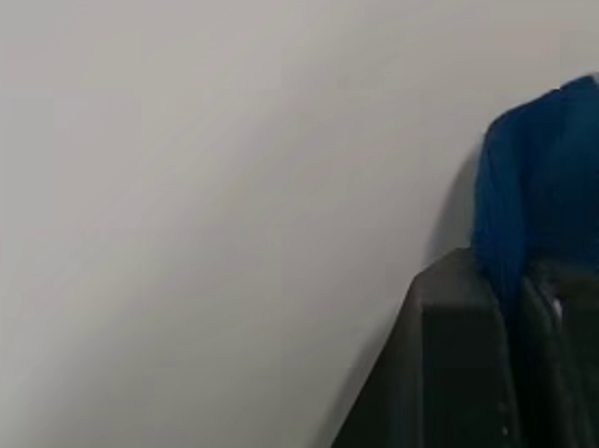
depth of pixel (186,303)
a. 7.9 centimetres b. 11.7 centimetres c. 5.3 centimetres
b.
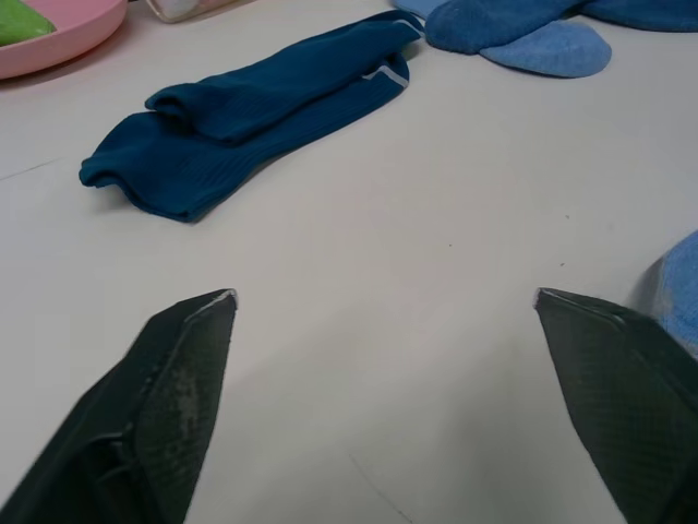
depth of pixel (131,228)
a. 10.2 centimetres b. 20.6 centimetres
b.
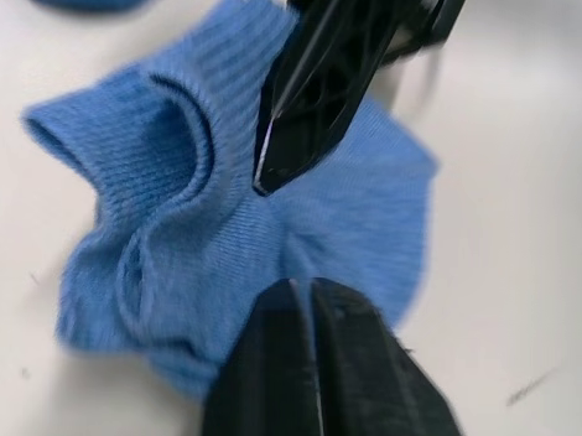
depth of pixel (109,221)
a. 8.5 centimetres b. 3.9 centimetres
a.
